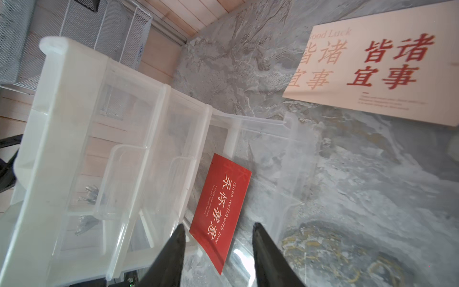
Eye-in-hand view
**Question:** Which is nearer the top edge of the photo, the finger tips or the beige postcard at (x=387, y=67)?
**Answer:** the beige postcard at (x=387, y=67)

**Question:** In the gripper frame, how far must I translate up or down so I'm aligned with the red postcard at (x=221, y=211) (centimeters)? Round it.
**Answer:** 12 cm down

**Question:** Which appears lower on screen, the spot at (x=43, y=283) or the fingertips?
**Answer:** the spot at (x=43, y=283)

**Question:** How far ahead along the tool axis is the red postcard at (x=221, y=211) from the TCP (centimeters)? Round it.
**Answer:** approx. 12 cm

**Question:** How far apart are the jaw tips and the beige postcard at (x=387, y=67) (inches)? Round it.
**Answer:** approx. 8 in

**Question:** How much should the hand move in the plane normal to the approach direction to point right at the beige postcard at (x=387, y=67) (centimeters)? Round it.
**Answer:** 15 cm to the right, then 8 cm up

